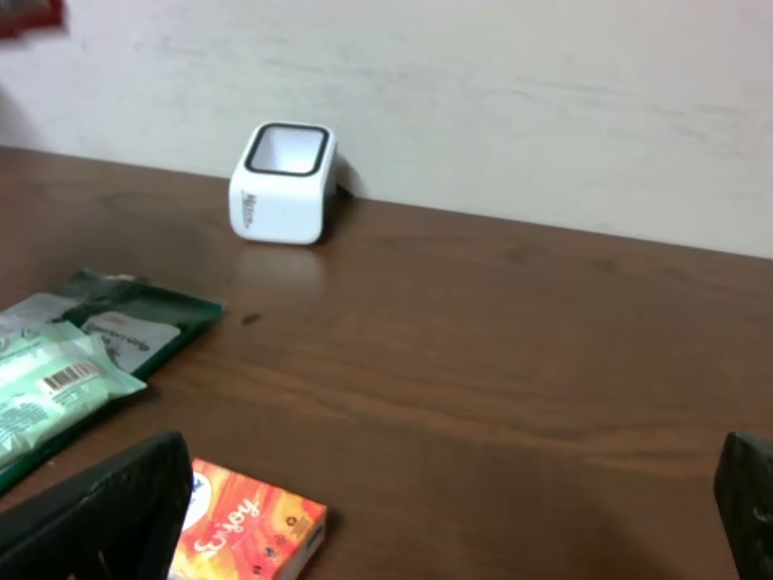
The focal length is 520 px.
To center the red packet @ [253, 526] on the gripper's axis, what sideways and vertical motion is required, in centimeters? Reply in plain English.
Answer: Aligning the claw with the red packet @ [253, 526] in the gripper's frame takes 8.3 cm left and 11.4 cm down.
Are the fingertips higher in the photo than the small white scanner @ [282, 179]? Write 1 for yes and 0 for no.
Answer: 0.
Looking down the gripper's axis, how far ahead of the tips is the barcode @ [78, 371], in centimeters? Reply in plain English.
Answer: For the fingertips to be even with the barcode @ [78, 371], the arm must advance 17.3 cm.
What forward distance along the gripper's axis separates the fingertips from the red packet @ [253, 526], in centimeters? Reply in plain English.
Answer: The along-axis distance from the fingertips to the red packet @ [253, 526] works out to 8.7 cm.
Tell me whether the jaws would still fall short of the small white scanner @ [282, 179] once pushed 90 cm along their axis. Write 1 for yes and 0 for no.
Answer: 0
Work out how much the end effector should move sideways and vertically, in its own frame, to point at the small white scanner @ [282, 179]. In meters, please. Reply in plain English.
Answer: The alignment correction needed for the small white scanner @ [282, 179] in the gripper's own frame is 0.156 m left and 0.038 m down.
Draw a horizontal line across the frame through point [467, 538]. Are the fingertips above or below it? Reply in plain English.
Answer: In the frame, the fingertips are above point [467, 538].
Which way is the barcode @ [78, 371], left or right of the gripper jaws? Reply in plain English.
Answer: The lateral correction needed for the barcode @ [78, 371] is to the left.
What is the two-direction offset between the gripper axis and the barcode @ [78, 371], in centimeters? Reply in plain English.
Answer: In the end effector's frame, pointing the fingers straight at the barcode @ [78, 371] calls for a shift of 21.0 cm left and 9.3 cm down.
